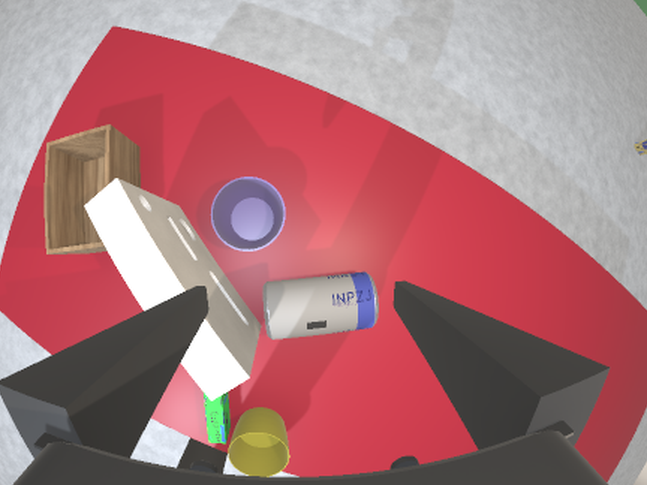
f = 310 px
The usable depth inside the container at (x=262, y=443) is 2.4 inches.
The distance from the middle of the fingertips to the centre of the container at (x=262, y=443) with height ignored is 8.7 inches.
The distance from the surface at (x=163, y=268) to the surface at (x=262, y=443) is 11.9 inches.
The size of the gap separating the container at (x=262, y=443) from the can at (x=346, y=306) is 4.2 inches.
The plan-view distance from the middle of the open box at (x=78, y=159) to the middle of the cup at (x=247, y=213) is 7.9 inches.
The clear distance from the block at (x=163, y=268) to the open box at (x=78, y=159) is 0.8 inches.
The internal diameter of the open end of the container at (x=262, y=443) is 2.7 inches.
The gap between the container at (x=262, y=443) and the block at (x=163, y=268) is 3.7 inches.
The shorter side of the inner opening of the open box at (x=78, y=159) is 3.4 inches.
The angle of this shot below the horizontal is 82 deg.
